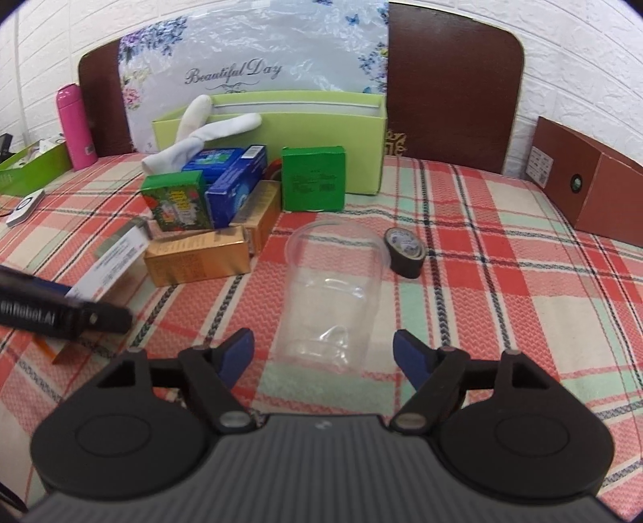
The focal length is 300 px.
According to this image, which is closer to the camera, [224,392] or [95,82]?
[224,392]

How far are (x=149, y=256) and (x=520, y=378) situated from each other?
9.02 inches

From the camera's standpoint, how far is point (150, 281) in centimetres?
21.6

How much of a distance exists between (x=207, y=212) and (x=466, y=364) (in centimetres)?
24.3

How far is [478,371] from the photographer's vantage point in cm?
7.7

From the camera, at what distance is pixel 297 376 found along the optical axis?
6.41 inches

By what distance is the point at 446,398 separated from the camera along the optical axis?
64 millimetres

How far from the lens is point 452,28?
29.6 centimetres

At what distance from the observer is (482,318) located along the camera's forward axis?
19.5 centimetres

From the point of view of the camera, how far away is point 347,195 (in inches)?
12.65

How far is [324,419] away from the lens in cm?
5.7

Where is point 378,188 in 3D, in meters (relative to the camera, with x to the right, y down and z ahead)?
(0.061, -0.077, 0.312)

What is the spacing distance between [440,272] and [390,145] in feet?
0.885

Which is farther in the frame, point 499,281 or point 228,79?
point 228,79

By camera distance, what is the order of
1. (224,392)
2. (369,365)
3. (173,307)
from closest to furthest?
1. (224,392)
2. (369,365)
3. (173,307)

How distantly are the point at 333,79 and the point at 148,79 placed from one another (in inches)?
13.21

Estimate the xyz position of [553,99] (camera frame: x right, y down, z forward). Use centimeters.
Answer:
(38.7, -26.7, 33.0)

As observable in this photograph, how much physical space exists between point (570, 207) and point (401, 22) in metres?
0.339

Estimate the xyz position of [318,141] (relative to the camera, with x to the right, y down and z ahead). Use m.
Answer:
(-0.004, -0.119, 0.284)

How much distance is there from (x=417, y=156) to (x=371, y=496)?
1.523 feet

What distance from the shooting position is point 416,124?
15.73 inches

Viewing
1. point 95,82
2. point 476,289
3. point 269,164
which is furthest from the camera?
point 95,82

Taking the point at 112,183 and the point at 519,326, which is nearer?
the point at 519,326
